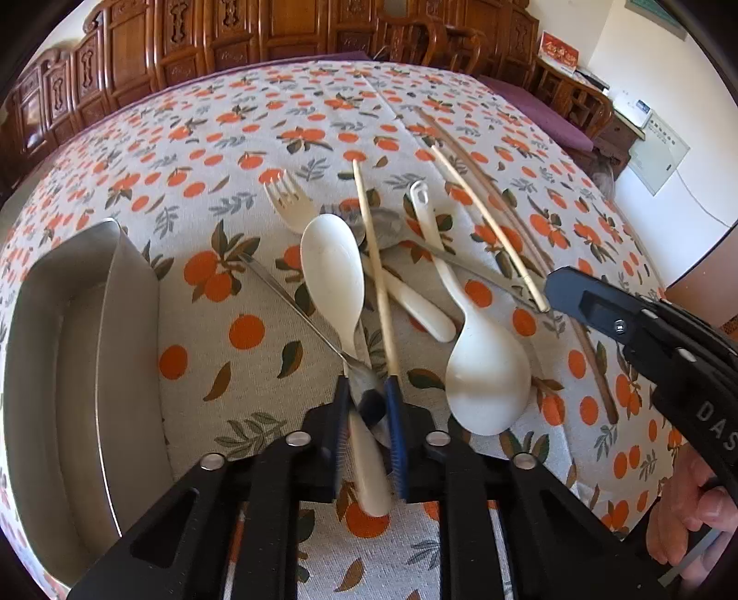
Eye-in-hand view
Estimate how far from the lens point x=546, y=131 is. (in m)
0.64 m
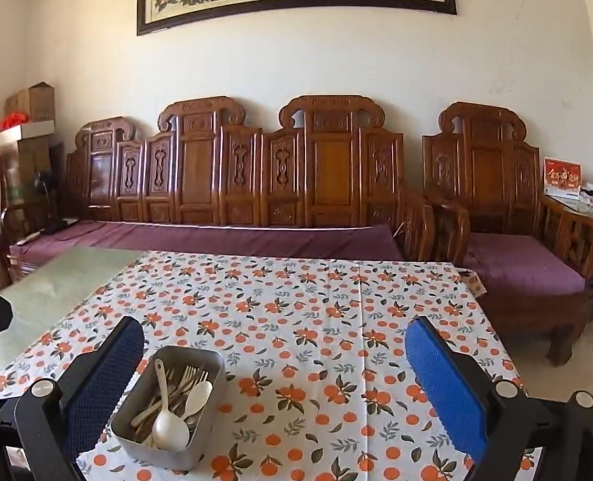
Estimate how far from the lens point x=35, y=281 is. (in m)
0.79 m
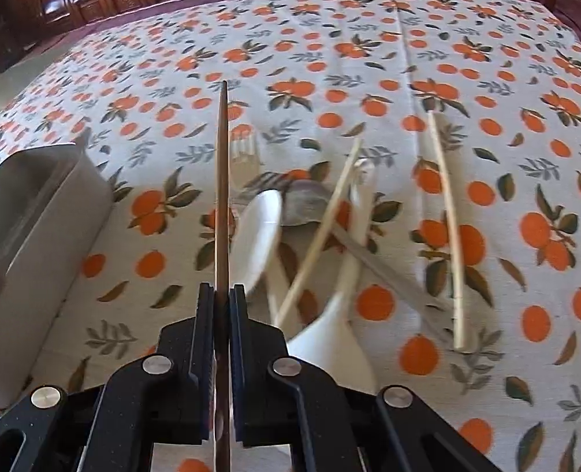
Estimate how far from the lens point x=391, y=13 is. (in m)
0.41 m
